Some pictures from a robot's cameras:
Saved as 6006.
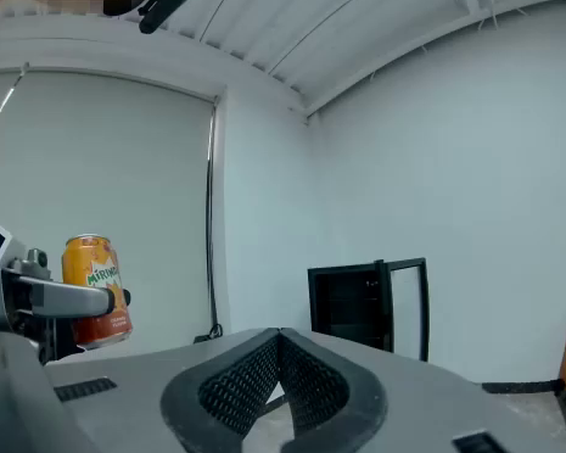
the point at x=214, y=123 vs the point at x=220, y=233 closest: the point at x=220, y=233
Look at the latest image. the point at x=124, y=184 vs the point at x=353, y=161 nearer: the point at x=124, y=184
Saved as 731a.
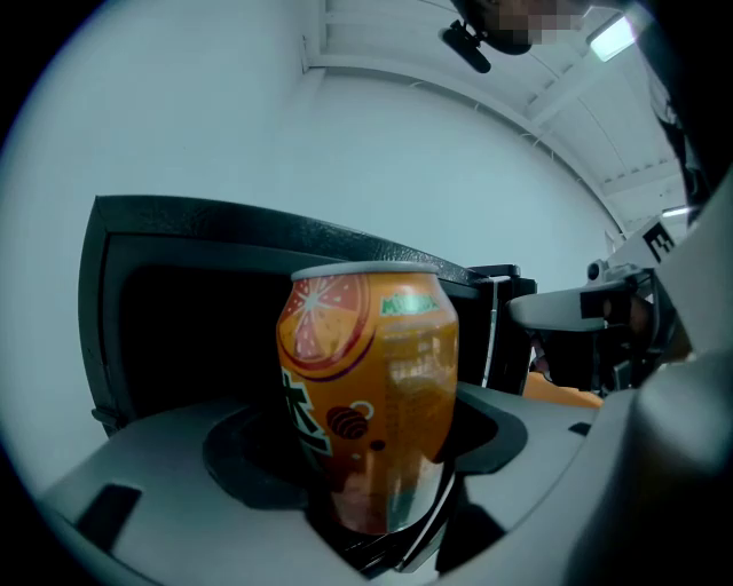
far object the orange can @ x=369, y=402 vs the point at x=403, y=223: the point at x=403, y=223
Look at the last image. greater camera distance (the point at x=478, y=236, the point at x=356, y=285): the point at x=478, y=236
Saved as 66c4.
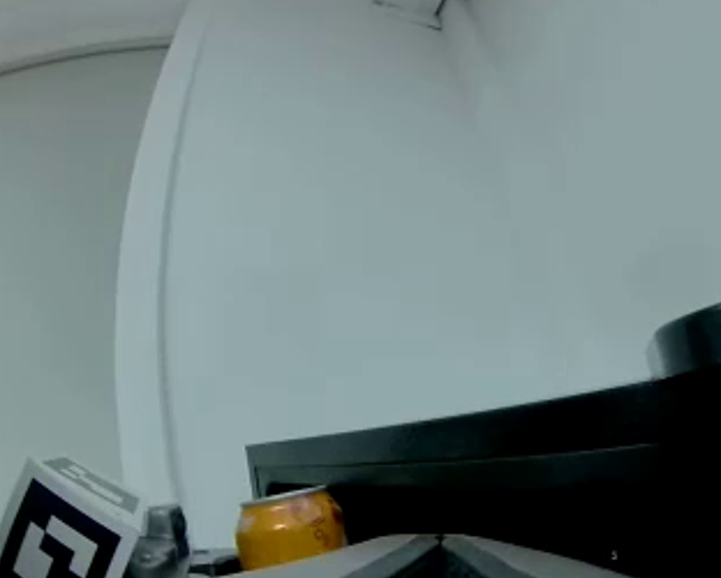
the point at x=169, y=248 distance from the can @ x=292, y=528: 0.779 m
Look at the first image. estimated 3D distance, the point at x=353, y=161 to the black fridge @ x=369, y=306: 1.316 m
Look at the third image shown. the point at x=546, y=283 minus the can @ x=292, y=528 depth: 0.736 m
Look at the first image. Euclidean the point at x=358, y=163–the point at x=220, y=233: 1.352 m
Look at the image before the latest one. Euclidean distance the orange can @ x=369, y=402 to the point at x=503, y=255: 1.301 m
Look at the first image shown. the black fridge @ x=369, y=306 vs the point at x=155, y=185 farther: the point at x=155, y=185
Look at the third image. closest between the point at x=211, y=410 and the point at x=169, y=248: the point at x=211, y=410
